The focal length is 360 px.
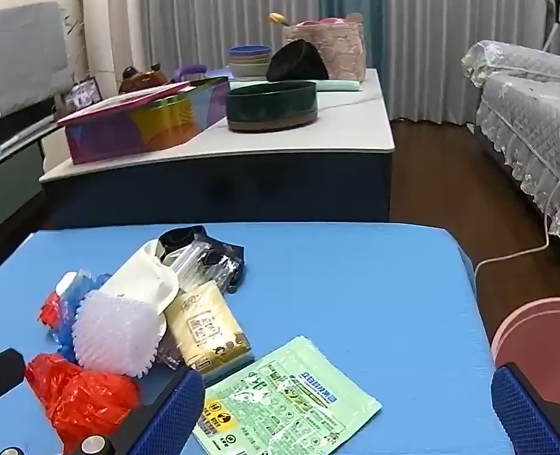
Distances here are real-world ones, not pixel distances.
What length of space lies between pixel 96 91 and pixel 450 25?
80.96 inches

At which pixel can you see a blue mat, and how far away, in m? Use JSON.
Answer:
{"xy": [376, 298], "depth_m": 0.321}

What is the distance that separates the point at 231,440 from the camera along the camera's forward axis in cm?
20.8

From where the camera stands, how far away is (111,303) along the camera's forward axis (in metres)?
0.242

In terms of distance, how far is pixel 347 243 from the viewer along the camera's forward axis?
404 millimetres

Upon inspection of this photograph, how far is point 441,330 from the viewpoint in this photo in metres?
0.273

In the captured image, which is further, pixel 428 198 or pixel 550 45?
pixel 550 45

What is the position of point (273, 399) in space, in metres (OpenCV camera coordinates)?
(-0.009, 0.126, 0.240)

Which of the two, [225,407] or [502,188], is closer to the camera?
[225,407]

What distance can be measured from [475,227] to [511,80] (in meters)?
0.764

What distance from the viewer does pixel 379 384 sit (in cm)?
23.8

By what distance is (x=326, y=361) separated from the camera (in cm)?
26.4

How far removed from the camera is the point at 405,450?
0.618 ft

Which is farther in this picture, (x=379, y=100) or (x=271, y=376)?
(x=379, y=100)

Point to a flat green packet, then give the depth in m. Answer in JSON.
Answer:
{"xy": [284, 420], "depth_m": 0.222}

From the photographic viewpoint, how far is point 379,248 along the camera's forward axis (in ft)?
1.279

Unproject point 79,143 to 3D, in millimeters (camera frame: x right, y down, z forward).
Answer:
(-342, -149, 520)

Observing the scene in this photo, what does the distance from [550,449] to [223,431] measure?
21.3 cm

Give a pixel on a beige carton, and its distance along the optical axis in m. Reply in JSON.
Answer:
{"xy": [209, 333], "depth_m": 0.267}

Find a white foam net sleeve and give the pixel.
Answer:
[117, 333]

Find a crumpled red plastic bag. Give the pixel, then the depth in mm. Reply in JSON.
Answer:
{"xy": [82, 402], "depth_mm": 181}

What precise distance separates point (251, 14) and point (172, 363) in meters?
2.239
